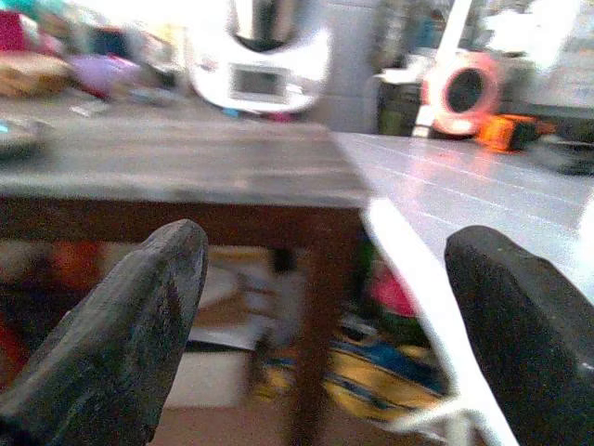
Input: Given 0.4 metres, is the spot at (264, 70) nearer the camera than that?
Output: No
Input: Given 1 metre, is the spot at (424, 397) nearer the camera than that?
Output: Yes
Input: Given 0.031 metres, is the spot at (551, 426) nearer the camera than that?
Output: No
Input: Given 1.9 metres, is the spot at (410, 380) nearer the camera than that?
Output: Yes
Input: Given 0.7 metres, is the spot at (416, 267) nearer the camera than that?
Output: Yes
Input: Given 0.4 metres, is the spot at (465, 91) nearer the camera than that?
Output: No
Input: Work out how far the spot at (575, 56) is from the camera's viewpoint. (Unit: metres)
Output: ~0.731 metres
